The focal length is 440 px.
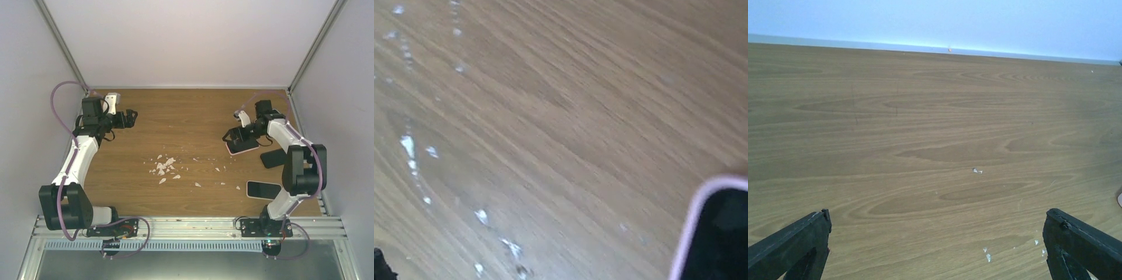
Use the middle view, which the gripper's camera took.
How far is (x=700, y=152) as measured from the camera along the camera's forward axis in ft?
0.581

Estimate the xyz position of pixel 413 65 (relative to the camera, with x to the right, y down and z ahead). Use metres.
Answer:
(-0.085, -0.044, 0.261)

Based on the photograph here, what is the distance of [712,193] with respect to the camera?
0.172 m

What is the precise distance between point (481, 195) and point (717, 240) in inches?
4.70

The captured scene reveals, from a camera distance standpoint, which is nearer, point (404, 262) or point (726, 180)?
point (726, 180)

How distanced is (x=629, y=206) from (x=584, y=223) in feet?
0.078

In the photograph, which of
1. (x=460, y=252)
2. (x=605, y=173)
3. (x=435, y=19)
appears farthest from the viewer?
(x=435, y=19)

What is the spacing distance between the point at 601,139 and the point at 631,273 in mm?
60

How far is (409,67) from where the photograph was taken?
0.862ft

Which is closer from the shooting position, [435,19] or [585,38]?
[585,38]

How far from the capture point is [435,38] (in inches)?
10.01

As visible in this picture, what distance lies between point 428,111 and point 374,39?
0.067 m

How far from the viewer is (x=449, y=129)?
0.244 m

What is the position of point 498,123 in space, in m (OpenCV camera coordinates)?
(-0.032, -0.009, 0.228)

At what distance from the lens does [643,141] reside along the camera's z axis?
0.189m

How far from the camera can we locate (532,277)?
0.212 metres

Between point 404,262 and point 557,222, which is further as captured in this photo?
point 404,262

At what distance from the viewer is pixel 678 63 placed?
0.603 feet

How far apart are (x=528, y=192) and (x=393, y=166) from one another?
94mm

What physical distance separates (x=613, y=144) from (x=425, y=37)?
13.4 centimetres

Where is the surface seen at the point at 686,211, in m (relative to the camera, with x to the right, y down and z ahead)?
(0.052, 0.030, 0.179)

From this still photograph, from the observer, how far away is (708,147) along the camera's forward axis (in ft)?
0.576

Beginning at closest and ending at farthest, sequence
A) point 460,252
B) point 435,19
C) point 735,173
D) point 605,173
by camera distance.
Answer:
point 735,173, point 605,173, point 460,252, point 435,19
